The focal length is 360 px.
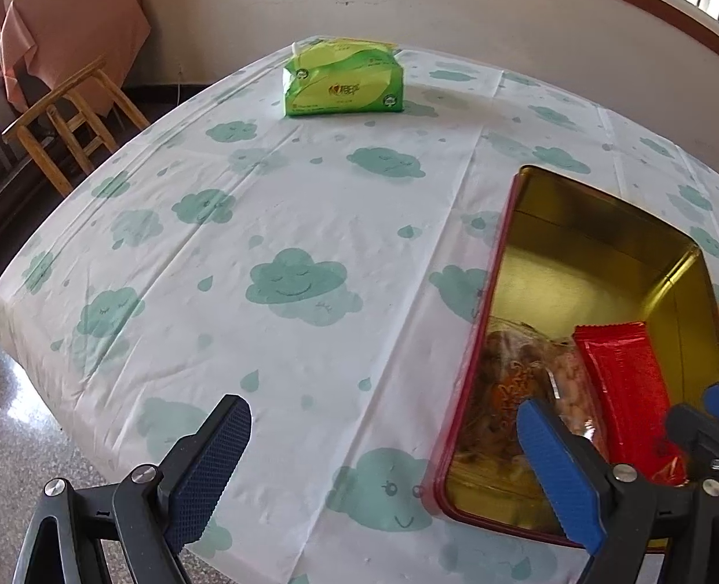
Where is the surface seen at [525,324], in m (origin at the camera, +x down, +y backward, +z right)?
(0.020, -0.202, 0.102)

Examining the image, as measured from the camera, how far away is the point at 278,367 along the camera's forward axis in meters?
0.199

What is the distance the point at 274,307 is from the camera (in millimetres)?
223

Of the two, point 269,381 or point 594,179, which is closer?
point 269,381

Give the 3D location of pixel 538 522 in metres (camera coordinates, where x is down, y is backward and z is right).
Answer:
(0.121, -0.140, 0.091)

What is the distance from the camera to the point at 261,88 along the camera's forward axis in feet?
1.396

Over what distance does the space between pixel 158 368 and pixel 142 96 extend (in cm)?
249.3

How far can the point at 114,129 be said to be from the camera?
1.601m

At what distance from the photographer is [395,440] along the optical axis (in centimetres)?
17.4

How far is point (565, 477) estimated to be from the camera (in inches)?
2.75

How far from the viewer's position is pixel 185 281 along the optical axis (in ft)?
0.775

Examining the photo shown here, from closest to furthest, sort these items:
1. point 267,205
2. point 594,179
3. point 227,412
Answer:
point 227,412, point 267,205, point 594,179

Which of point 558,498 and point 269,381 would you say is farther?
point 269,381

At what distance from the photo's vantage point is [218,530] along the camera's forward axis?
14.4 centimetres

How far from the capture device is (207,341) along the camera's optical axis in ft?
0.686

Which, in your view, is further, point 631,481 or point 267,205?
point 267,205

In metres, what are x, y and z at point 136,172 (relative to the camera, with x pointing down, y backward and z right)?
(-0.133, -0.324, -0.250)

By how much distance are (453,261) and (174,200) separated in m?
0.249

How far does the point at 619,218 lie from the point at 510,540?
241 millimetres

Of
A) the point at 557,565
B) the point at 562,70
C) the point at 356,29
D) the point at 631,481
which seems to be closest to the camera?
the point at 631,481

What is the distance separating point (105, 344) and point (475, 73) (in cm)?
57.7

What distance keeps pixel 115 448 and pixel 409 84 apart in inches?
19.69

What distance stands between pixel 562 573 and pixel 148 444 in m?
0.245
